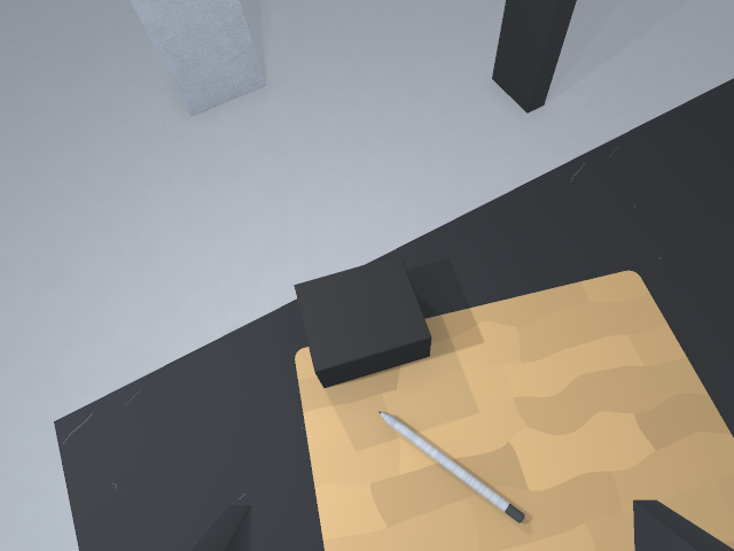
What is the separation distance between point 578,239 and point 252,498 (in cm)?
40.0

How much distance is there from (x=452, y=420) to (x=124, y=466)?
293 mm

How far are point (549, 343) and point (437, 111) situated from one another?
1.47 meters

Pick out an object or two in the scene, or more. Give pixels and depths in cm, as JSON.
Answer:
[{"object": "pen", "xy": [454, 468], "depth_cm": 39.6}, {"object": "box", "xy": [362, 321], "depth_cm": 41.9}]

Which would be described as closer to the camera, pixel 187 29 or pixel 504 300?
pixel 504 300

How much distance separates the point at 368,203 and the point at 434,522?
1271 millimetres

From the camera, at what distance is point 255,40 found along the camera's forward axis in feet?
6.67

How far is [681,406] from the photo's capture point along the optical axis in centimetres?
41.3

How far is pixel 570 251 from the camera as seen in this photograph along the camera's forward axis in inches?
19.44

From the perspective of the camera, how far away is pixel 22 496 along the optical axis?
1223 millimetres

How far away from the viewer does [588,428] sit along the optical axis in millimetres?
411

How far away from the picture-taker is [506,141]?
1660 millimetres

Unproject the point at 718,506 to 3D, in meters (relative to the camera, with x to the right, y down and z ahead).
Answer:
(0.275, 0.181, 0.376)

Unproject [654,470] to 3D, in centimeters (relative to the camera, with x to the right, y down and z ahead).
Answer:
(23.4, 15.9, 39.2)

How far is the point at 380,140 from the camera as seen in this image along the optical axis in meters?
1.71

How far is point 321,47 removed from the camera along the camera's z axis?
1979mm

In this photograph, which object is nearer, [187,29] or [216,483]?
[216,483]

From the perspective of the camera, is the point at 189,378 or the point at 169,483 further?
the point at 189,378
